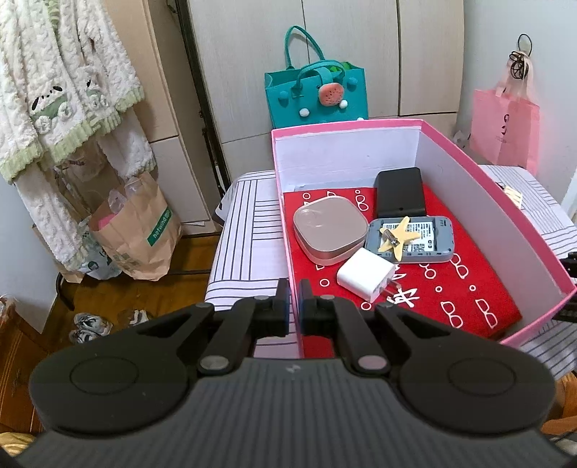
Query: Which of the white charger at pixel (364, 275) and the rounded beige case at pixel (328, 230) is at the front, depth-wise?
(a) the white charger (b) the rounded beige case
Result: a
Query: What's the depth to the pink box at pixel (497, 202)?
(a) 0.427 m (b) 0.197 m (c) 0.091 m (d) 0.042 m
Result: b
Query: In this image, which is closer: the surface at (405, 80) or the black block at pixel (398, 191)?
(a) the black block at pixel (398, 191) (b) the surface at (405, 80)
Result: a
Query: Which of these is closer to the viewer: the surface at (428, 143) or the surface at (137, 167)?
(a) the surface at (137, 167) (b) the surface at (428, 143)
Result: b
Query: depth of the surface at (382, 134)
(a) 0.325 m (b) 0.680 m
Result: a
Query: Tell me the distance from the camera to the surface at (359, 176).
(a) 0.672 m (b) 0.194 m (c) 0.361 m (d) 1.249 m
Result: c
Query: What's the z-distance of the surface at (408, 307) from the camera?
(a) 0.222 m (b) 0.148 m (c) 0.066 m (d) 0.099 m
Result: a
